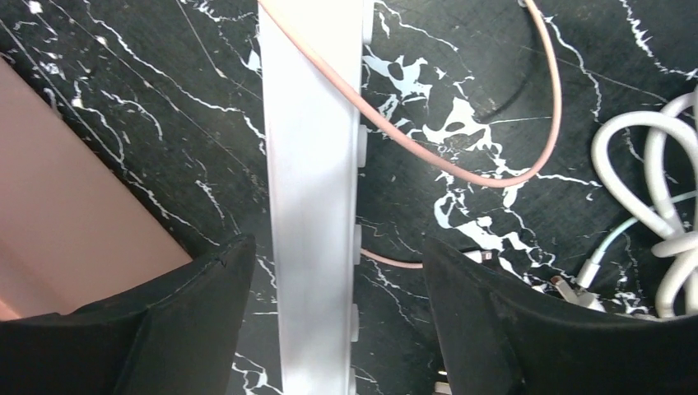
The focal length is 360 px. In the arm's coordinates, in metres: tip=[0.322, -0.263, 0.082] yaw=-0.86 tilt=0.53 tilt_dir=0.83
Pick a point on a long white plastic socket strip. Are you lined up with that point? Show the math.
Long white plastic socket strip: at (313, 206)
Going straight down, the gripper lands at: (336, 243)
Error right in the picture ≈ -0.006 m
Error up in the picture ≈ 0.024 m
Picture right, in the arm's axes = (cos(yaw), sin(yaw)) = (cos(-0.86), sin(-0.86)) = (0.652, -0.758)
Picture up, in the arm's axes = (-sin(yaw), cos(yaw)) = (0.758, 0.652)
Move = error right * picture right + error up * picture up = -0.006 * (0.652, -0.758) + 0.024 * (0.758, 0.652) = (0.014, 0.020) m
New position = tip + move = (0.322, -0.263) + (0.014, 0.020) = (0.336, -0.243) m
Length of the move = sqrt(0.014^2 + 0.020^2) = 0.024 m
Lined up (within 0.02 m)? 0.024 >= 0.02, so no
